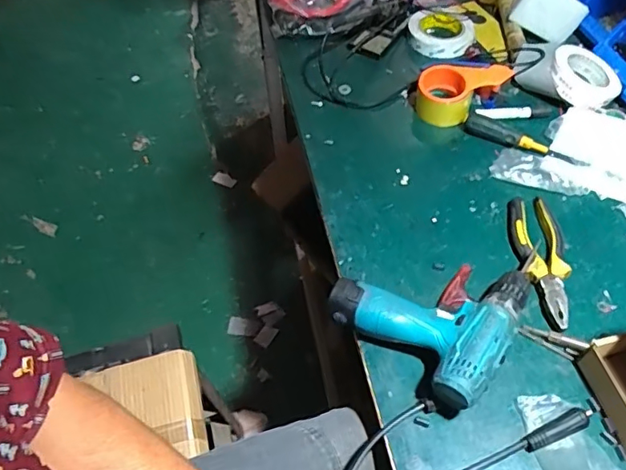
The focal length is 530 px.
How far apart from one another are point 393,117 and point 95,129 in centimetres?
131.8

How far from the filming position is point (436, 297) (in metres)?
0.65

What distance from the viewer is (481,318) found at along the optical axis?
1.845 ft

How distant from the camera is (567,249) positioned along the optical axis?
685 mm

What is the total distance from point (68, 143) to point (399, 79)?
132.9 cm

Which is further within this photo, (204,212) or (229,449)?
(204,212)

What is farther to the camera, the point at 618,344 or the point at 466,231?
the point at 466,231

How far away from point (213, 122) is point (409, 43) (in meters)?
1.08

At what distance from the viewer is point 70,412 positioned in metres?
0.39

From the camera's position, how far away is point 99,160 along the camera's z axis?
1782 mm

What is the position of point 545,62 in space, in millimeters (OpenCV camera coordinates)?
(380, -281, 836)

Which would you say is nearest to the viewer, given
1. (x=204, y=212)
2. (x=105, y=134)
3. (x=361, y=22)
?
(x=361, y=22)

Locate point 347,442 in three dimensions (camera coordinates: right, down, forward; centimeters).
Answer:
(3.9, 23.2, 59.7)

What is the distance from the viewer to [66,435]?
1.255 ft

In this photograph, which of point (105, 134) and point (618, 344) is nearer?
point (618, 344)

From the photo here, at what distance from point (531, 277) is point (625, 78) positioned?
1.390 feet

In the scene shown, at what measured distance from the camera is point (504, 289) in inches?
23.66

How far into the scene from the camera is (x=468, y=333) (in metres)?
0.56

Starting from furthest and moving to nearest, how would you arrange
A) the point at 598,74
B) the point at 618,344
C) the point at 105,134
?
the point at 105,134
the point at 598,74
the point at 618,344

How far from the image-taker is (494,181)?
0.76 m

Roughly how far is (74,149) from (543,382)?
1.67 metres

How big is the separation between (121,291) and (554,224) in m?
1.24

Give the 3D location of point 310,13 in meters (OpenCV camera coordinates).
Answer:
(-0.004, -0.409, 0.964)
